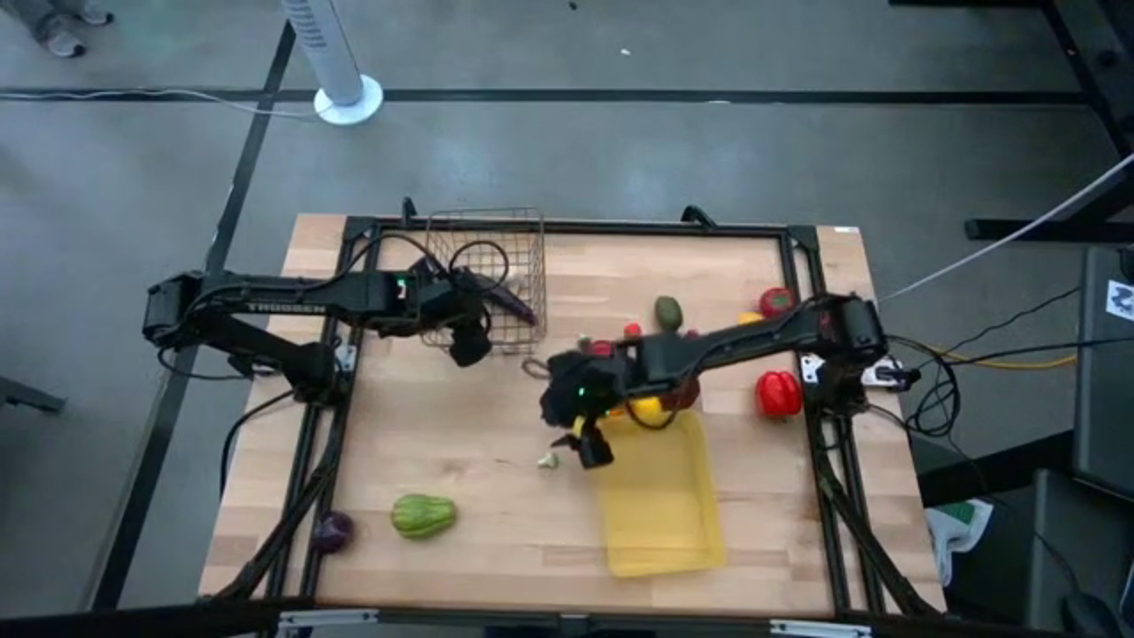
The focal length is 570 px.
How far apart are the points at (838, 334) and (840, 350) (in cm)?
4.2
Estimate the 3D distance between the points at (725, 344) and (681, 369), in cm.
6.3
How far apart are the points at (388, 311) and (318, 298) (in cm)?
8.8
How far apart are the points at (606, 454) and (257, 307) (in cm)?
50.5
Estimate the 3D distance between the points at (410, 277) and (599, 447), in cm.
36.3
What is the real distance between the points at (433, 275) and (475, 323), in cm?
10.2
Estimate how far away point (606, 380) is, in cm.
74.9
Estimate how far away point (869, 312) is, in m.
0.696
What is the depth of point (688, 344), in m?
0.728
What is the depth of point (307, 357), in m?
0.905
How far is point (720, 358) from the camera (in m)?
0.706
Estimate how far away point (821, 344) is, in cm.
67.3
